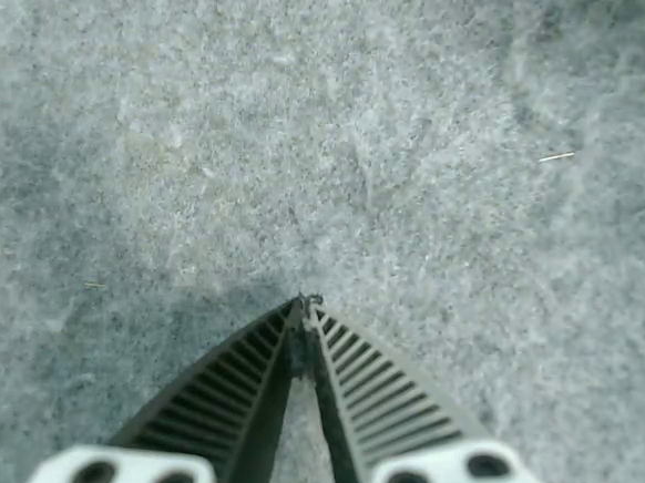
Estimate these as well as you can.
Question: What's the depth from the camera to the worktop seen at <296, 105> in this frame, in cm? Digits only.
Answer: 14.2

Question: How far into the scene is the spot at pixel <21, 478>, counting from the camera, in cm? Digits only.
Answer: 13.9

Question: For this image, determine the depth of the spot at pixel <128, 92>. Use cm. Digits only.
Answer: 15.0

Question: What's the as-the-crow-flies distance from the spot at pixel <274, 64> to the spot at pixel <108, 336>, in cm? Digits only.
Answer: 9.1

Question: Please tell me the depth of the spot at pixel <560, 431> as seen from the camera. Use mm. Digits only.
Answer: 122

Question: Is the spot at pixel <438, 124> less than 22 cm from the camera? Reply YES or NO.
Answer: YES

